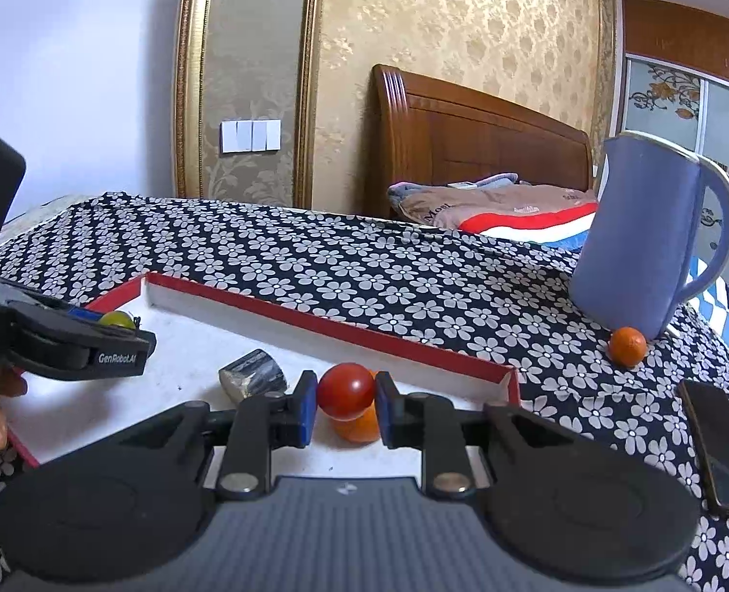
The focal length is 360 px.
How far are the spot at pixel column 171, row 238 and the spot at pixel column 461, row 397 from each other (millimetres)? About 432 millimetres apart.
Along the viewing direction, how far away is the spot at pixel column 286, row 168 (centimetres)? Close to 103.0 centimetres.
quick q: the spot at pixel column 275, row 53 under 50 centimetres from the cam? No
